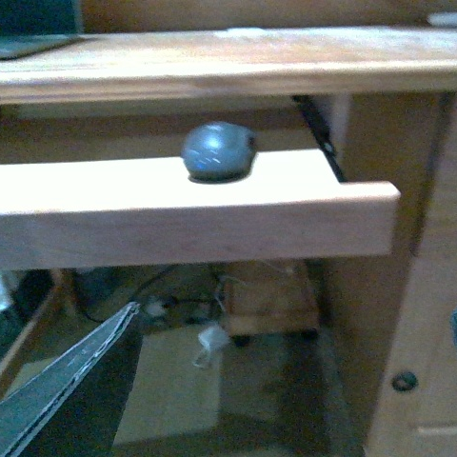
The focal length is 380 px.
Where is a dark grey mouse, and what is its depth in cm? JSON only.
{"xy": [219, 151], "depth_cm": 29.6}
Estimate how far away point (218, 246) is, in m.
0.271
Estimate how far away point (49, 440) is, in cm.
6.4
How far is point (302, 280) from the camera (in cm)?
114.8
